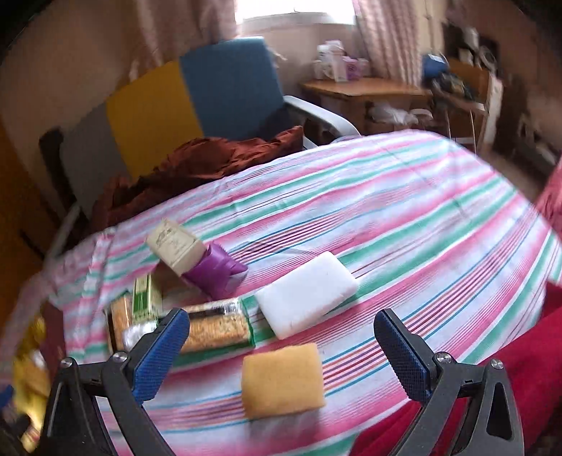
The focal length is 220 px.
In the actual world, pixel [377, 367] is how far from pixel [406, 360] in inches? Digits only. 4.7
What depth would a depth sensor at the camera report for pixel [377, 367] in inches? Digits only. 6.2
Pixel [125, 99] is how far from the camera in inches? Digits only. 25.9
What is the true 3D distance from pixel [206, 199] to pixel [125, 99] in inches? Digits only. 30.4
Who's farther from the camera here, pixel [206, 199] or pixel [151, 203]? pixel [151, 203]
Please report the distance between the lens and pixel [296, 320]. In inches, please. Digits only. 7.6
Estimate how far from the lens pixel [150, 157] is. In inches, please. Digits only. 31.6
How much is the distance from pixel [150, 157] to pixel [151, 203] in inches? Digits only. 17.9
